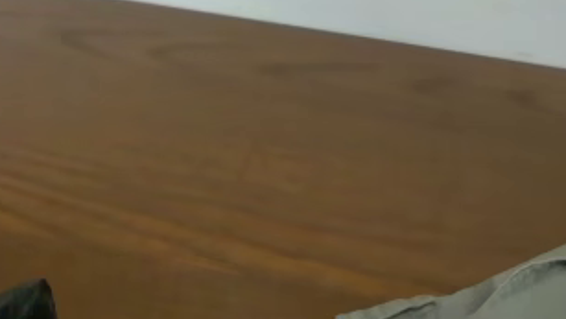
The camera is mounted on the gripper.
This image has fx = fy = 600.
[INFO] pixel (445, 286) or pixel (380, 65) in front: pixel (445, 286)
[INFO] pixel (542, 203) or pixel (552, 4) in front: pixel (542, 203)
[INFO] pixel (294, 56) or pixel (292, 161) in front: pixel (292, 161)
[INFO] pixel (421, 218) range from camera: 14.7in
[INFO] distance pixel (380, 65) to pixel (552, 4): 6.8in
[INFO] dist pixel (445, 286) to pixel (421, 218): 2.2in
[INFO] true distance pixel (294, 56) to pixel (292, 161): 6.3in
